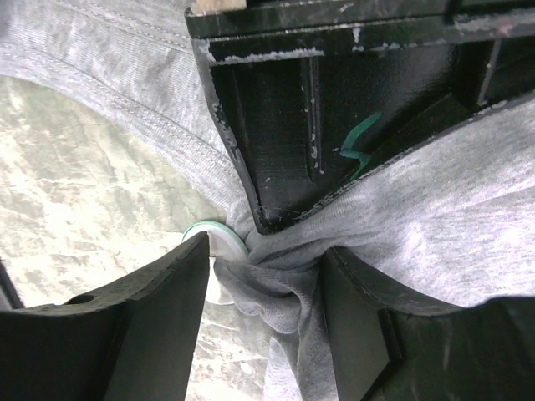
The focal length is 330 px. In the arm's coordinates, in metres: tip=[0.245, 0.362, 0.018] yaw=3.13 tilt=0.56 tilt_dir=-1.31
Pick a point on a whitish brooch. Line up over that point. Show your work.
Whitish brooch: pixel (220, 248)
Going straight down, the gripper lands at: (262, 239)
Gap right in the image ≈ -0.021 m
Gap up in the image ≈ -0.007 m
Image right, in the arm's axes = (cos(yaw), sin(yaw)) = (cos(3.13), sin(3.13)) = (-1.000, 0.012)
Image up, in the arm's axes = (-sin(yaw), cos(yaw)) = (-0.012, -1.000)
Move = gap right × image right + gap up × image up = -0.021 × (-1.000, 0.012) + (-0.007) × (-0.012, -1.000) = (0.021, 0.007) m
New position = tip + move = (0.245, 0.362) + (0.021, 0.007) = (0.266, 0.369) m
Length of the move = √(0.021² + 0.007²) = 0.022 m
Lined up before the move (within 0.02 m)? 0.022 ≥ 0.02, so no
